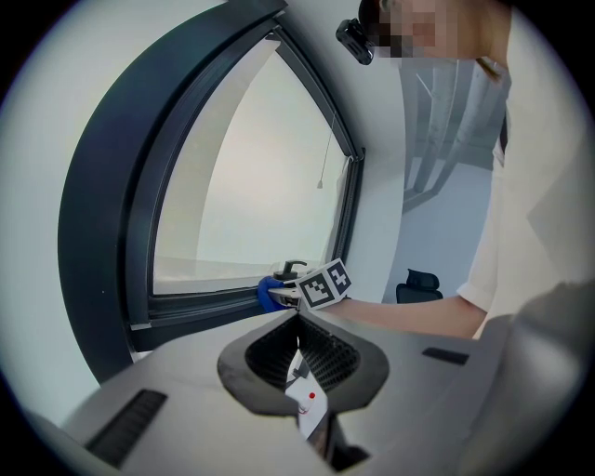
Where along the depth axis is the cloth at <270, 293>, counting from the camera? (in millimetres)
approximately 333mm
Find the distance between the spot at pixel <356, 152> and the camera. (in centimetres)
approximately 72.4cm
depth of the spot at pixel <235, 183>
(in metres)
approximately 0.302m
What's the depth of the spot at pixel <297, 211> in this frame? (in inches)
approximately 20.2in
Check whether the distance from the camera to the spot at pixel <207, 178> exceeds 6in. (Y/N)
Y
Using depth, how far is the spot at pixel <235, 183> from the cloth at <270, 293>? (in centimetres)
approximately 27.9cm
